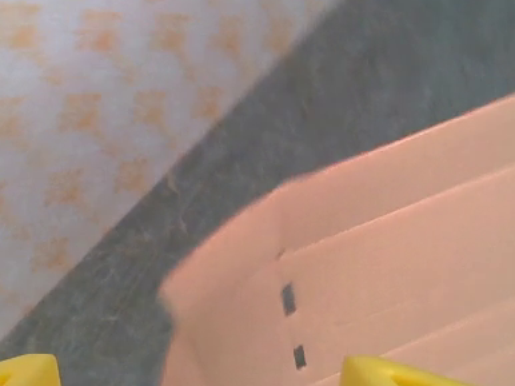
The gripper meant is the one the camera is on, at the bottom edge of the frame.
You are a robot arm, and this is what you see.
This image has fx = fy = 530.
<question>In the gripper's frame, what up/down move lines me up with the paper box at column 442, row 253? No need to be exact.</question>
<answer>4 centimeters down</answer>
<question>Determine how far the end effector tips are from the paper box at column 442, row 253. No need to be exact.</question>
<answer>15 centimeters</answer>
